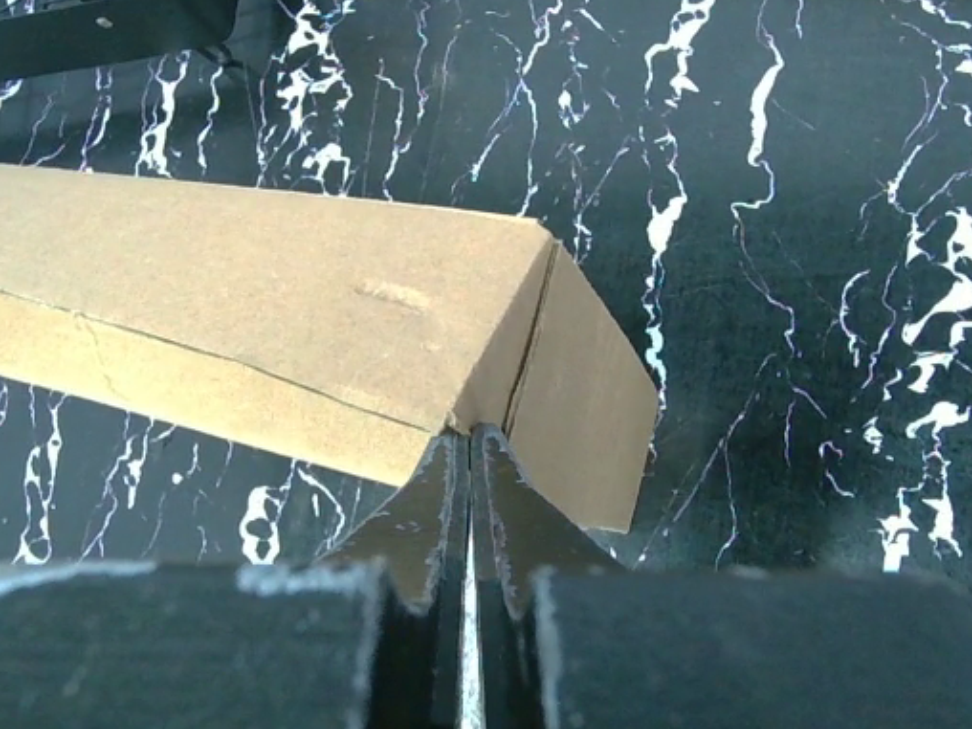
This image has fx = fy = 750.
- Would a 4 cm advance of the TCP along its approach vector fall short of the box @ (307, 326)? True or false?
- false
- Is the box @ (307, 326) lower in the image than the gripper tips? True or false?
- False.
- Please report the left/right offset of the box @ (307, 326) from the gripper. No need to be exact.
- Around 3 cm left.
